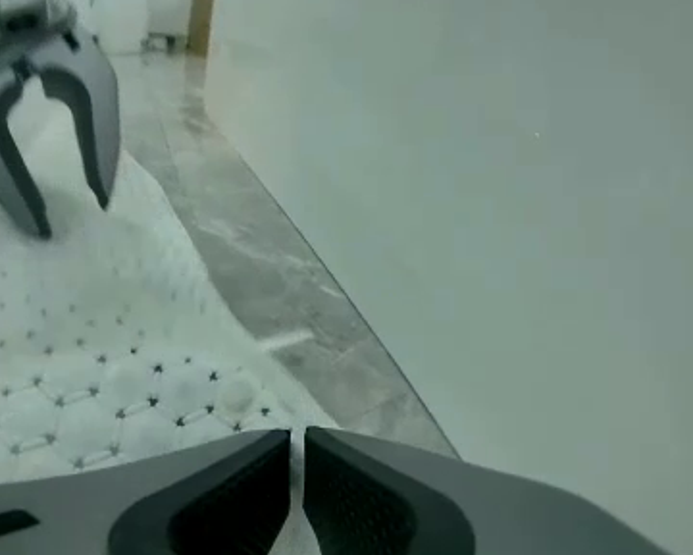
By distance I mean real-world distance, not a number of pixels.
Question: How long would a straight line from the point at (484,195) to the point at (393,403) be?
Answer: roughly 169 millimeters

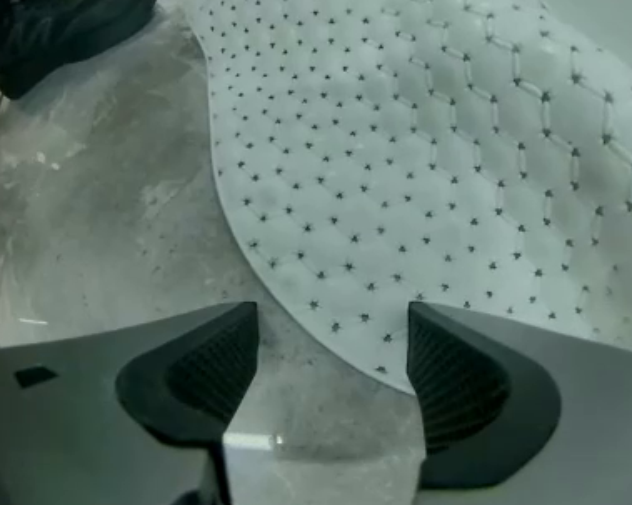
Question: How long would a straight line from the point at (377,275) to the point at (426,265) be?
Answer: roughly 24 millimeters

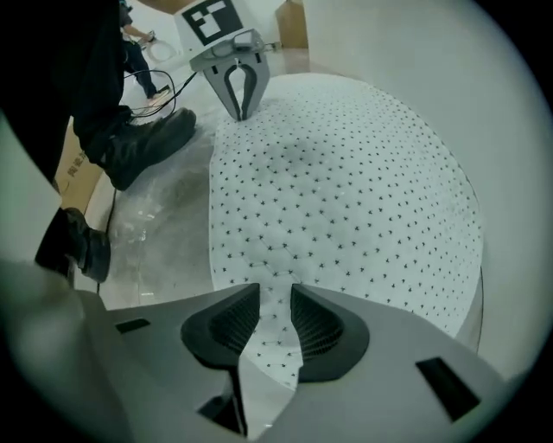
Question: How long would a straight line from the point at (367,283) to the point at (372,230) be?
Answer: roughly 47 millimeters

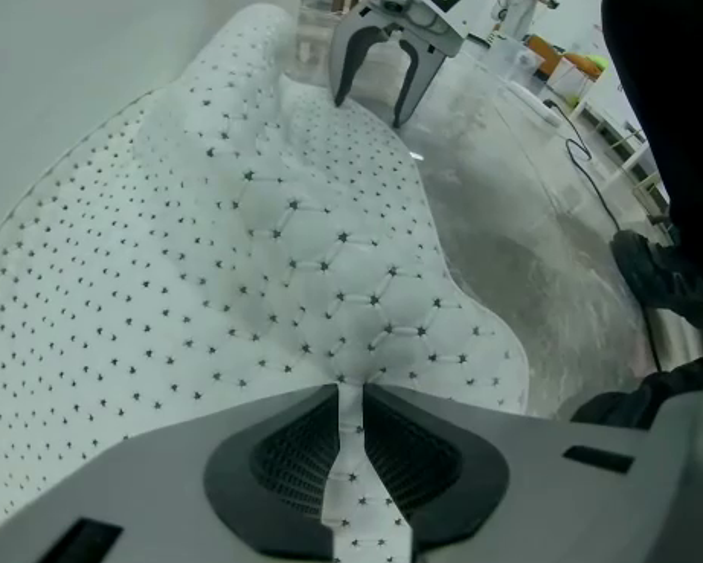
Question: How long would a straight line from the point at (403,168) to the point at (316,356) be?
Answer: roughly 178 millimeters

